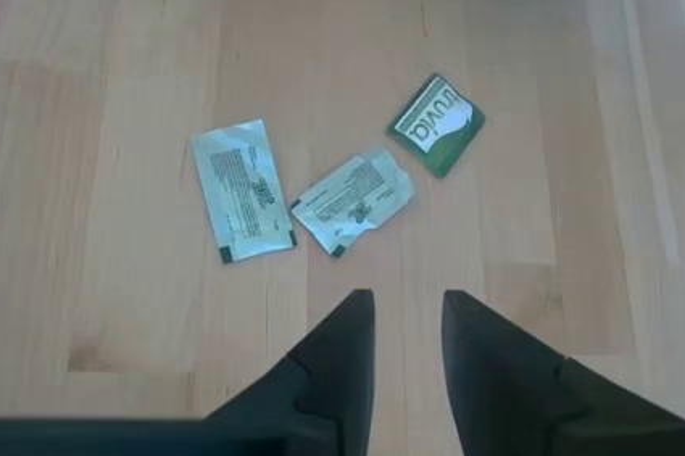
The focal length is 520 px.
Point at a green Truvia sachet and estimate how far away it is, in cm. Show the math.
Position in the image: (437, 124)
Edges: (409, 101), (465, 148)
Apparent size = sqrt((465 - 409)^2 + (148 - 101)^2) = 73 px
Real size ≈ 3.9 cm
Depth = focal length * real size / apparent size = 520 * 3.9 / 73 = 27.8 cm
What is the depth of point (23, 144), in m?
0.215
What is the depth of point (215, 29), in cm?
25.7
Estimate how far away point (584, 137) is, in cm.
31.9
